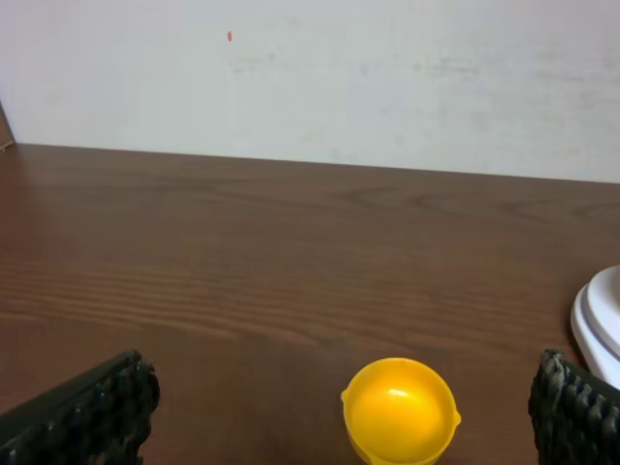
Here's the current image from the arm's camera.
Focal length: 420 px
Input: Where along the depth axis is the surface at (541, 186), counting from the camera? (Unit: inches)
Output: about 21.5 inches
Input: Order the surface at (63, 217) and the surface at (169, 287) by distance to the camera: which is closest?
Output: the surface at (169, 287)
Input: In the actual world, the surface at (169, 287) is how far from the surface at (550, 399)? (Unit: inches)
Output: about 13.5 inches
